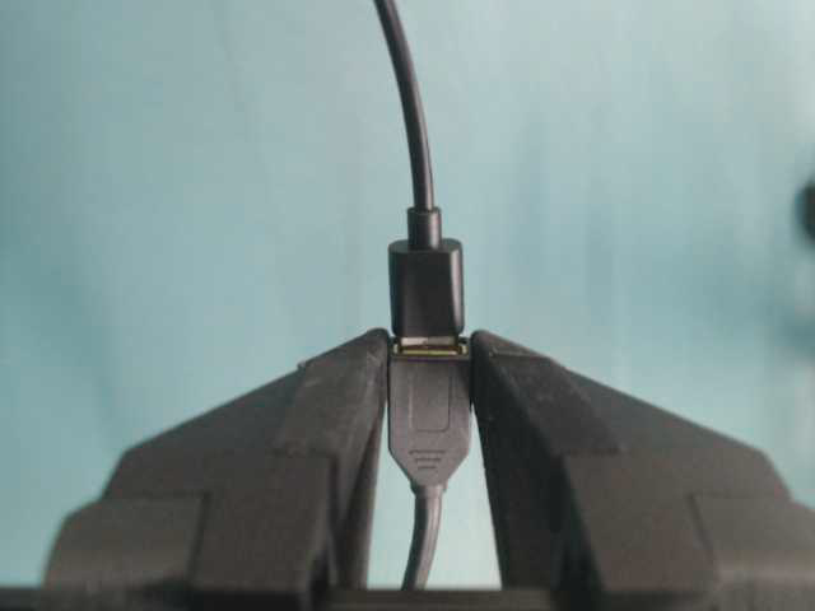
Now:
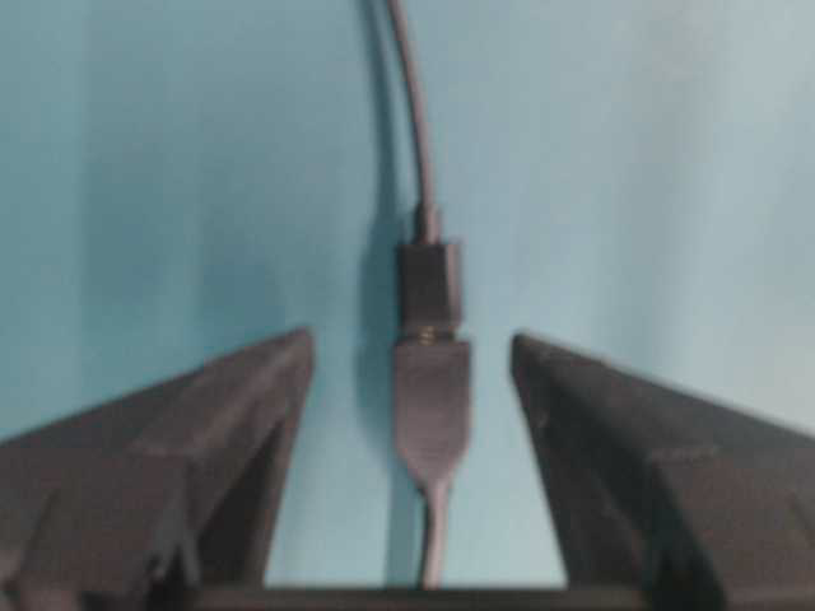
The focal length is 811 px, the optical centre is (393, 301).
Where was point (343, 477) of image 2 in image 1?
hidden
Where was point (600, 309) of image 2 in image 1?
hidden
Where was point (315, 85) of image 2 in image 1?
[193, 125]
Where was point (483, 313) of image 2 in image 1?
[322, 302]
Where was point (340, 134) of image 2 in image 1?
[213, 164]
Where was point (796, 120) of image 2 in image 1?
[509, 156]
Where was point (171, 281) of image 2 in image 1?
[84, 288]
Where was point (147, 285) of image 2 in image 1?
[63, 292]
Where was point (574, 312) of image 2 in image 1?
[384, 298]
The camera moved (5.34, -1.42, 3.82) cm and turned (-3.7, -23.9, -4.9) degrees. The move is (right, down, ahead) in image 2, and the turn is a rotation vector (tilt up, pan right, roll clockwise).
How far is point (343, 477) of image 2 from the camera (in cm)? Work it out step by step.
In image 1: hidden, so can't triangulate
Estimated depth ≈ 16.8 cm
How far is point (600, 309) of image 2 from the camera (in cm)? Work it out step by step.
In image 1: hidden, so can't triangulate
Estimated depth ≈ 17.7 cm
